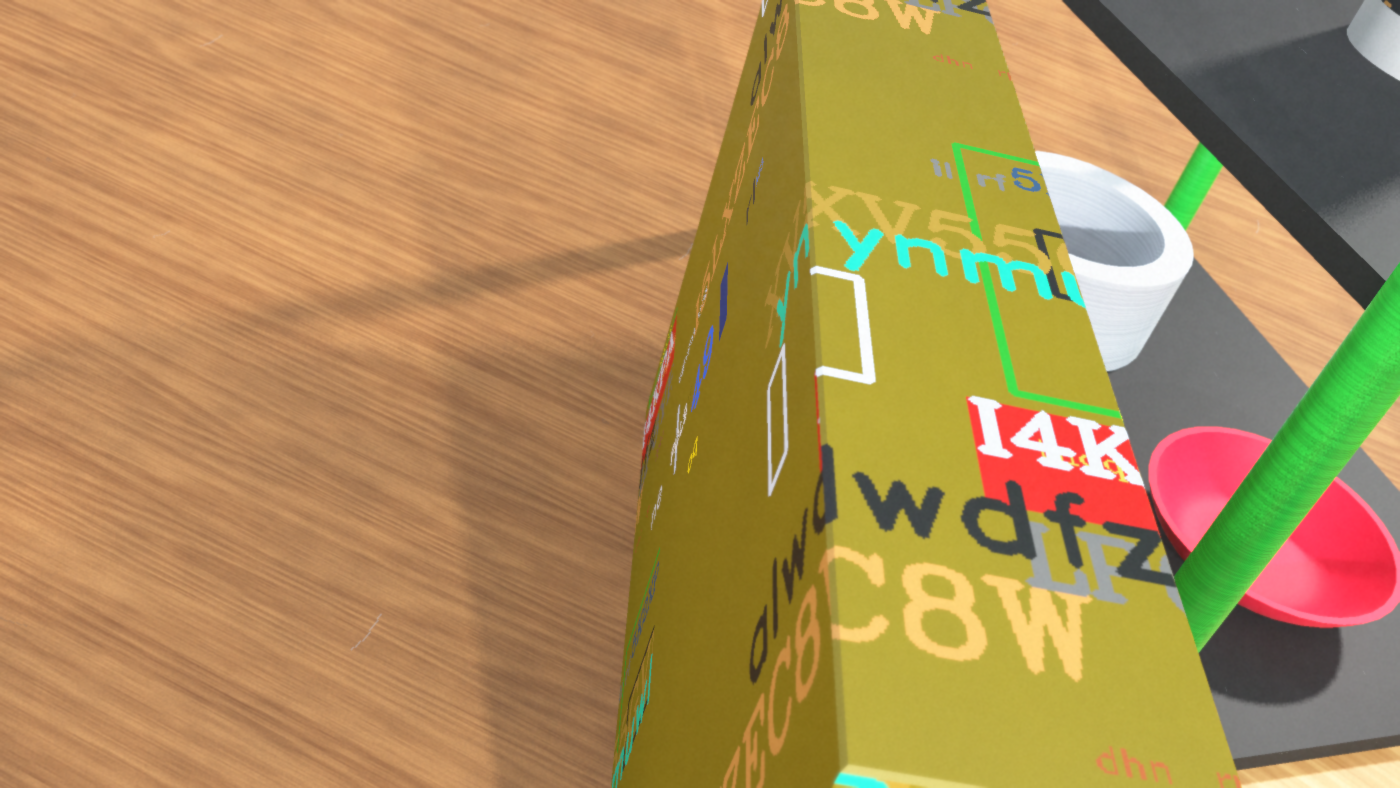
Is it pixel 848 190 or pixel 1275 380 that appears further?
pixel 1275 380

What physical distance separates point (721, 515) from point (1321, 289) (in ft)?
1.769

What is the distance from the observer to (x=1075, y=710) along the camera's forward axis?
17.1cm

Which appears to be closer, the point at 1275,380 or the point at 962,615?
the point at 962,615

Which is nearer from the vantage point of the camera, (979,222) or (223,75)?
(979,222)

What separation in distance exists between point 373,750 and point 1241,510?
9.37 inches

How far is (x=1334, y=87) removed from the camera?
368mm

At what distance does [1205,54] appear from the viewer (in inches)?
14.32

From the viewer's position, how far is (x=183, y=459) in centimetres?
42.5

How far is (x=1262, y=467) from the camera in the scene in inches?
12.23

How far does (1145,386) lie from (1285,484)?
0.273m

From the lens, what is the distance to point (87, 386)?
0.439 metres

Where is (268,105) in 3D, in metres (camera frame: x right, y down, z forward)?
(-0.195, -0.130, 0.591)

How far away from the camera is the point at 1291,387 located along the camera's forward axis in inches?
23.59

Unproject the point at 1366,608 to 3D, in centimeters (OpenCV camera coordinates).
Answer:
(23.9, 7.7, 46.8)

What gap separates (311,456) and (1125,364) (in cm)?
35.0

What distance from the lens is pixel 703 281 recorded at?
395 mm

